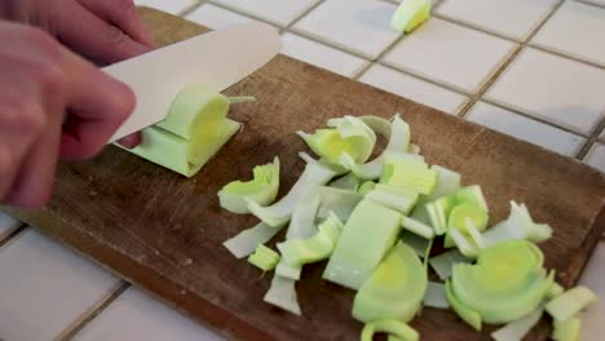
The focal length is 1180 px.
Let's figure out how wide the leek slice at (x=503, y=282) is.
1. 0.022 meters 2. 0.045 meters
2.
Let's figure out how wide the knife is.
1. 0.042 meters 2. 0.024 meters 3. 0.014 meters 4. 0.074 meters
1.
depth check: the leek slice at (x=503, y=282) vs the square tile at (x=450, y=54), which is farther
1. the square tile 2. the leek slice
1.
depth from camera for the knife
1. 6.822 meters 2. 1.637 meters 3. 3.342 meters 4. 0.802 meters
4.
